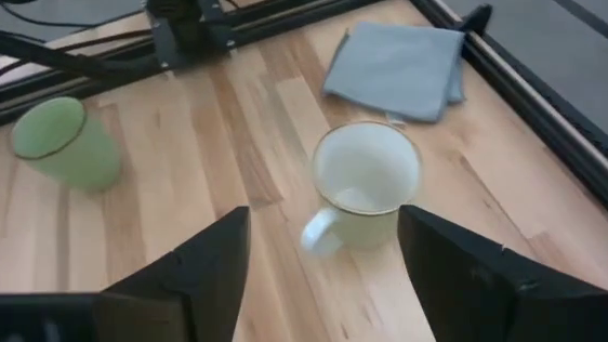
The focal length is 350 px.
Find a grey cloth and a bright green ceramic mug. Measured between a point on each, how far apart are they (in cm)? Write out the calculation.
Grey cloth: at (394, 70), depth ≈ 49.1 cm
Bright green ceramic mug: at (63, 143), depth ≈ 38.5 cm
Gap across the image ≈ 40.9 cm
Depth gap = 49.1 - 38.5 = 10.6 cm
Distance = sqrt(gap across the image^2 + depth gap^2) = sqrt(40.9^2 + 10.6^2) = 42.3 cm
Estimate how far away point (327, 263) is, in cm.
37.6
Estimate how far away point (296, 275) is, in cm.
37.3
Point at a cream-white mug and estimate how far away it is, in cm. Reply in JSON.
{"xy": [348, 150], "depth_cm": 34.0}
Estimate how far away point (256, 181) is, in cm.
43.9
